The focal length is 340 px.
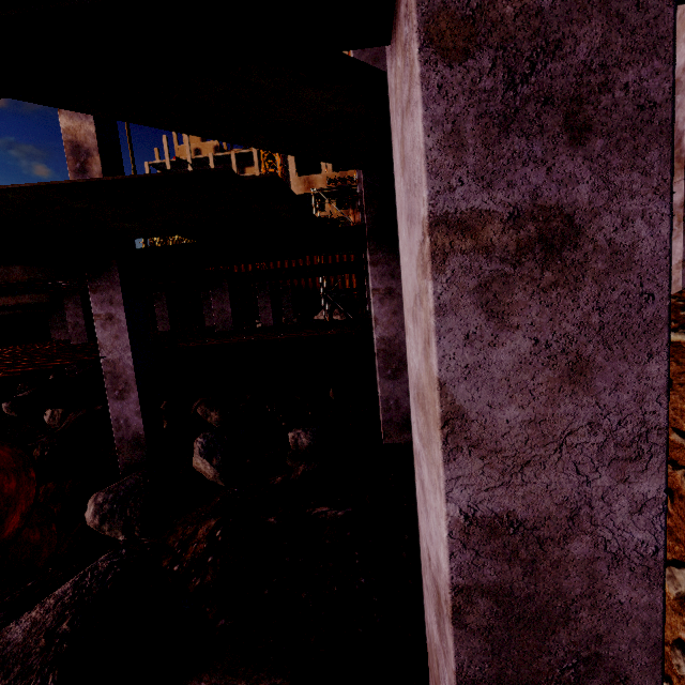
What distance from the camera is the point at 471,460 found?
3.13 feet

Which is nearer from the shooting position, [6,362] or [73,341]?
[6,362]

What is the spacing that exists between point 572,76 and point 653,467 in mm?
1028

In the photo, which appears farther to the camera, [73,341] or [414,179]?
[73,341]

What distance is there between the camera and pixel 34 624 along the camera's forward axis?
6.56ft

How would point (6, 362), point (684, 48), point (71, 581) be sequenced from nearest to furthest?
point (71, 581), point (684, 48), point (6, 362)

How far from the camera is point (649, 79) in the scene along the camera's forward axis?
819mm

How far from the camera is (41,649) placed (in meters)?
1.85

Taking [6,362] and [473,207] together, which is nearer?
[473,207]

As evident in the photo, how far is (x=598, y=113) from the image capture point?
0.83 m

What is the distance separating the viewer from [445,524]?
981 millimetres

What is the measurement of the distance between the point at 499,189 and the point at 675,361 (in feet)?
8.77

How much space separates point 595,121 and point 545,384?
66 cm

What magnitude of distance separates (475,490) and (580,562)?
37 centimetres

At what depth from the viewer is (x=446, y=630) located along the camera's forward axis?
1.09 metres

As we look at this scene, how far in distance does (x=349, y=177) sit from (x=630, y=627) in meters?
39.3

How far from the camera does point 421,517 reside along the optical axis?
4.95 feet

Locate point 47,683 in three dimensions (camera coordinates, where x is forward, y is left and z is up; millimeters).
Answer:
(1706, 1469, -1698)

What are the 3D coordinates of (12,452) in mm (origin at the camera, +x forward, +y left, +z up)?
(3857, 3719, -1236)

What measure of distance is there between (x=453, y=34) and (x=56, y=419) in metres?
12.8

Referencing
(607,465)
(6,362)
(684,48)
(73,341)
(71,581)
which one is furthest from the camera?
(73,341)

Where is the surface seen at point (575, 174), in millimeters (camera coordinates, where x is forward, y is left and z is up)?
(853, -580, 417)

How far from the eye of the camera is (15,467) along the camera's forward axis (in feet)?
13.0
